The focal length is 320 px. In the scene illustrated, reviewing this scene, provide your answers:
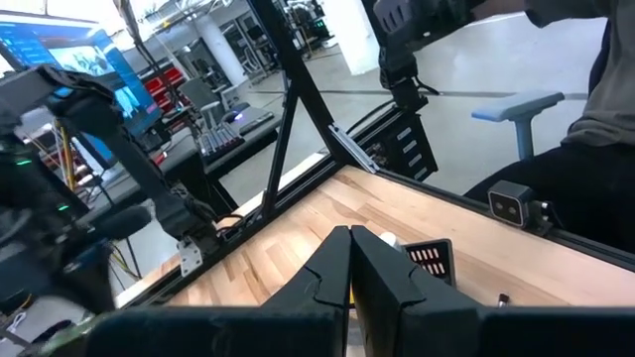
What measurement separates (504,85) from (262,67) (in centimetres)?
373.1

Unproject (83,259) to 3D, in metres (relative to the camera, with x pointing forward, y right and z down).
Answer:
(0.347, -0.258, 0.085)

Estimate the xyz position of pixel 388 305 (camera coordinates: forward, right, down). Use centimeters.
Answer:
(6.7, 1.4, 2.6)

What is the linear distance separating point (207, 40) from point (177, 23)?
1.501 ft

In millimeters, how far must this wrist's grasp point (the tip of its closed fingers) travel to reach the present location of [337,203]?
551

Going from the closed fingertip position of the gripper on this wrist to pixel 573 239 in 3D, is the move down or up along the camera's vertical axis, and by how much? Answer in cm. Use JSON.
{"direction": "down", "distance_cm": 4.7}

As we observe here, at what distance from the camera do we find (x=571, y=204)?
23.47 inches

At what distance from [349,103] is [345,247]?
3773 millimetres

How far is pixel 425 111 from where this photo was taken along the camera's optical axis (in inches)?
109.75

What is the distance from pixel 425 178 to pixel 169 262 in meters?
0.697

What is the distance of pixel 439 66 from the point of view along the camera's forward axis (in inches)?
136.89

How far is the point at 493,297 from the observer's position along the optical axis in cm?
35.3

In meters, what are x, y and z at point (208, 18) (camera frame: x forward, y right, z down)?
(4.725, -1.651, -2.418)

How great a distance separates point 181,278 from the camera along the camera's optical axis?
68.3 cm

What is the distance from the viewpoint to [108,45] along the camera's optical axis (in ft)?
4.103

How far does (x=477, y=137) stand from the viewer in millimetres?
2111

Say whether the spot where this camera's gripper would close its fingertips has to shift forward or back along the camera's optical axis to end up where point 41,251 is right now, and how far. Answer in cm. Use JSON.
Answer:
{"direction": "forward", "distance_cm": 20.8}

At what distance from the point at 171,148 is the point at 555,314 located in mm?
1379

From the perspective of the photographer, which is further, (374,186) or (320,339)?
(374,186)

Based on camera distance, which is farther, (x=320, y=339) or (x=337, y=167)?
(x=337, y=167)

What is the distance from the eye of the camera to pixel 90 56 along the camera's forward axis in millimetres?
1059

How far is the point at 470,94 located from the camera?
264.0 centimetres

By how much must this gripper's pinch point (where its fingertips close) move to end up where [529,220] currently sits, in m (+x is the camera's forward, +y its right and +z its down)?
(0.280, 0.245, 0.029)

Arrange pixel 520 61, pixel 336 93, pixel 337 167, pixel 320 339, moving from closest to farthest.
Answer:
pixel 320 339 < pixel 337 167 < pixel 520 61 < pixel 336 93

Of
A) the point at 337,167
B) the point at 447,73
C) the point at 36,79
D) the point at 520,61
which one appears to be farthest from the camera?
the point at 447,73

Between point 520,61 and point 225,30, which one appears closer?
point 520,61

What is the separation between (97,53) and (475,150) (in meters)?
1.983
